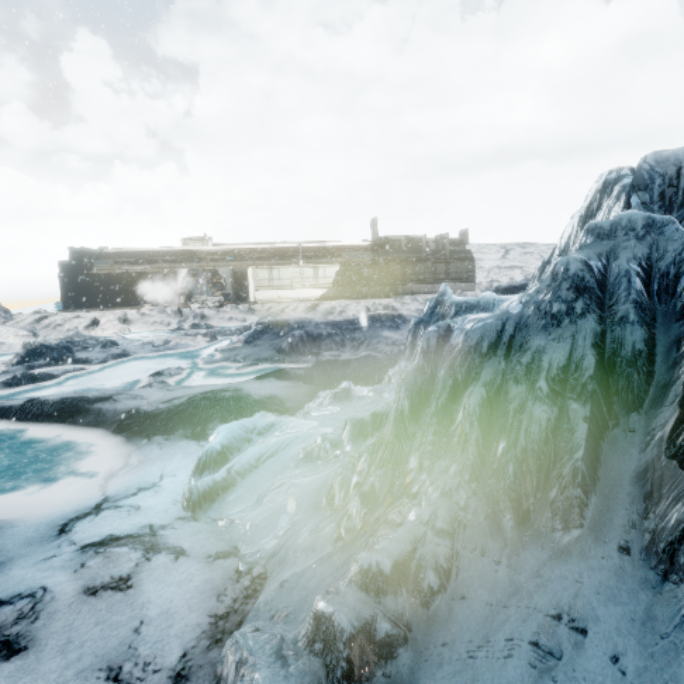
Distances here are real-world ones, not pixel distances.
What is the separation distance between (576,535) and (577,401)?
3.47 ft

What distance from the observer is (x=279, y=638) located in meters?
4.21

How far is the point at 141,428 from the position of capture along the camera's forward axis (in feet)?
36.9

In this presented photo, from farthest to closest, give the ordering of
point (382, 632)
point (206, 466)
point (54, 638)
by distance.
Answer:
1. point (206, 466)
2. point (54, 638)
3. point (382, 632)

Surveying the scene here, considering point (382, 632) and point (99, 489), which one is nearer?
point (382, 632)

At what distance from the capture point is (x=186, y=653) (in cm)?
457

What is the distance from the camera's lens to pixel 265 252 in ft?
122

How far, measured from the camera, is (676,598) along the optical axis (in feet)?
9.23

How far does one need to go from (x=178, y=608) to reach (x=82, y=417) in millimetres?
8988

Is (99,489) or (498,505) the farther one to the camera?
(99,489)

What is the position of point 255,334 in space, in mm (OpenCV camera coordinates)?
(-4063, -386, 21254)

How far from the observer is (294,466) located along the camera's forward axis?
7613mm

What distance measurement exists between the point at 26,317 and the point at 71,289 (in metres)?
4.42

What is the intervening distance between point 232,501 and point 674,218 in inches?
277

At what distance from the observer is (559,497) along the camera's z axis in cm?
351

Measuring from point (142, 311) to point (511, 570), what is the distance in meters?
34.0

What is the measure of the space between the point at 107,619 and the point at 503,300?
7381mm

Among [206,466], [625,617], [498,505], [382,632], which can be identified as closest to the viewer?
[625,617]

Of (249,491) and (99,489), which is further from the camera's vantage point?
(99,489)

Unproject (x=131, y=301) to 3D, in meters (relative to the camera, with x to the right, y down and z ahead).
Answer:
(-16.14, -3.12, 34.78)

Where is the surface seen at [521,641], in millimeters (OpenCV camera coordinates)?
(1198, 1991, 3061)

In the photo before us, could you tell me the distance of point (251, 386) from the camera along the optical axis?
13284mm

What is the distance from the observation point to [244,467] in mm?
7940
